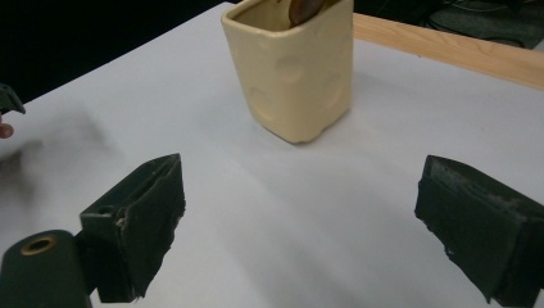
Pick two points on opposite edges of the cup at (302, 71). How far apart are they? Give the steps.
Physical size: about 9.8 cm
Edge pixels: (236, 71), (352, 71)
Size in the image = 352 - 236 = 116 px
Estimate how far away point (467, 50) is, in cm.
33.4
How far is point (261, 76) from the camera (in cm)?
21.4
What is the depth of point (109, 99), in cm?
38.3
